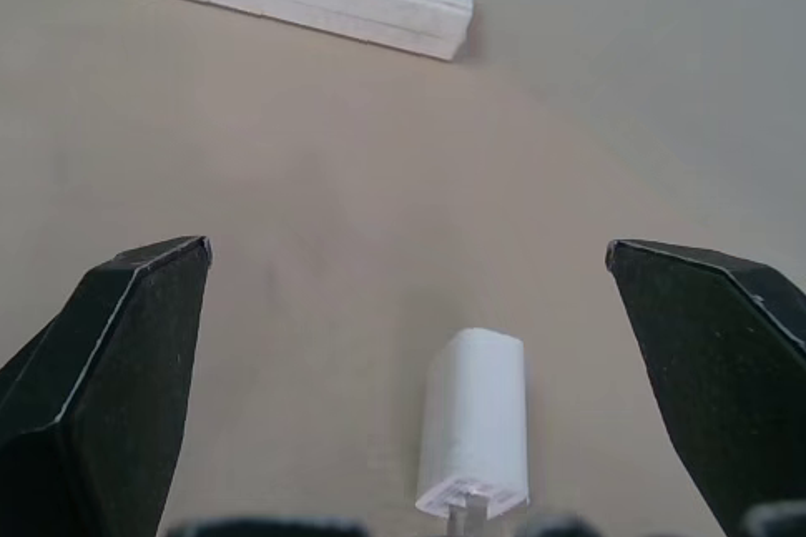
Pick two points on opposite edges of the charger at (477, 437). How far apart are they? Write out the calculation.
Physical size ≈ 3.3 cm
Edges: (421, 434), (526, 440)
Size in the image = √((526 - 421)² + (440 - 434)²) = 105 px
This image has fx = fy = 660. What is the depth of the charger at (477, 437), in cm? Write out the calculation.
Depth = focal length · physical size / size in the image = 660 · 3.3 / 105 = 20.7 cm
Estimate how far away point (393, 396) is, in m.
0.217
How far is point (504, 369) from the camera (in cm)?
20.4
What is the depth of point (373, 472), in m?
0.199
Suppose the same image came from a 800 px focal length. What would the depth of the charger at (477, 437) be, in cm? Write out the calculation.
Depth = focal length · physical size / size in the image = 800 · 3.3 / 105 = 25.1 cm
